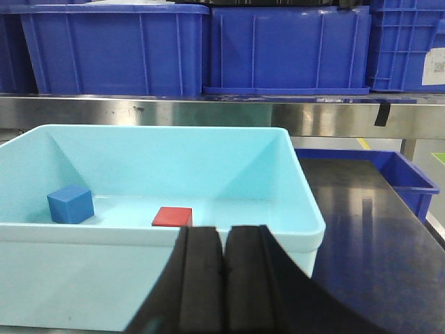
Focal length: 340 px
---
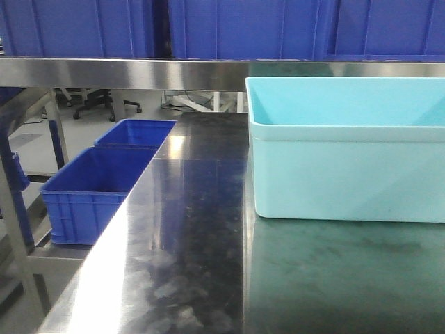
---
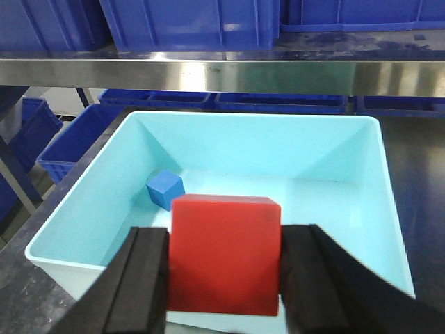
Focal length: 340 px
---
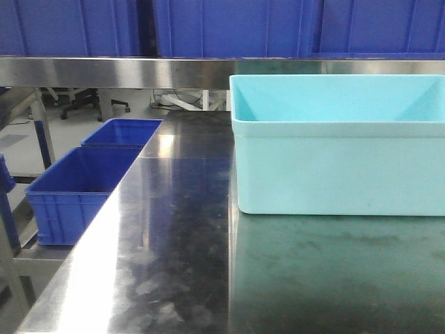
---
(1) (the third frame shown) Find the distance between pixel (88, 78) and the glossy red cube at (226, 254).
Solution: About 62.6 centimeters apart.
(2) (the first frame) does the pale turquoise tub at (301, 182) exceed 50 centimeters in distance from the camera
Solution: No
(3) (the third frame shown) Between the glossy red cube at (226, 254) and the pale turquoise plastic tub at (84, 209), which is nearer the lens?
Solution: The glossy red cube is closest.
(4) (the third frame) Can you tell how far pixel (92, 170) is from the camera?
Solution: 37.4 centimeters, roughly.
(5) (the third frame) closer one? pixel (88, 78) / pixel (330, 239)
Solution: Pixel (330, 239) is nearer the lens.
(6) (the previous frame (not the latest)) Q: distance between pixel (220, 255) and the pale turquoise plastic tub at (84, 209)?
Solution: My estimate is 29.6 centimeters.
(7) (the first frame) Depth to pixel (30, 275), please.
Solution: Somewhere near 25.2 centimeters.
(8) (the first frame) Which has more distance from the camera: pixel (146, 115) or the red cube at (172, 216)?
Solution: Looks like pixel (146, 115).
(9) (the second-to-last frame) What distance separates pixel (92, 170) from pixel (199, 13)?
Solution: Just about 35.4 centimeters.
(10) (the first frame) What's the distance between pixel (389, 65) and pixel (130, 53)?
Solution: It's about 50.2 centimeters.
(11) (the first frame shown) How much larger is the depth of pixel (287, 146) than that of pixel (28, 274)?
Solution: Something like 11.2 centimeters.
